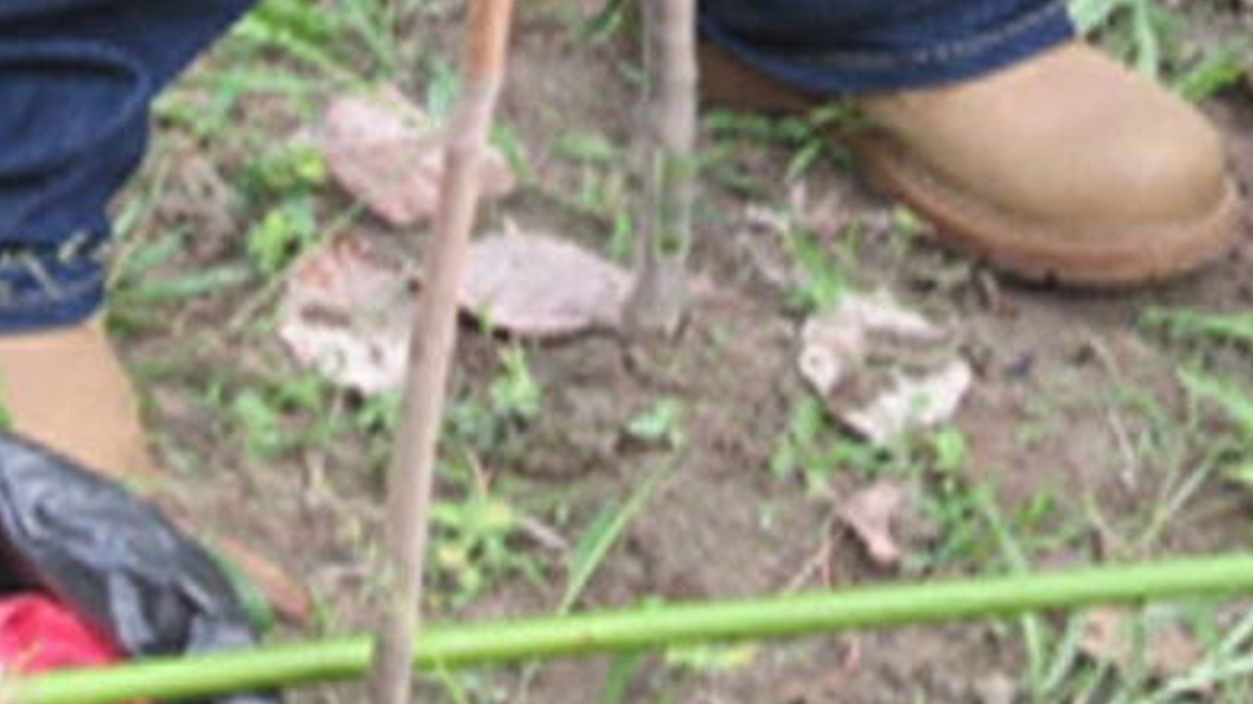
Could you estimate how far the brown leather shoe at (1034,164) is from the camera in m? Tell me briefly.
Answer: Along the camera's viewing axis, the brown leather shoe at (1034,164) is 2.30 m out.
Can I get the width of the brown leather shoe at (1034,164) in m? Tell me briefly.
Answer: The real-world width of the brown leather shoe at (1034,164) is close to 0.11 m.
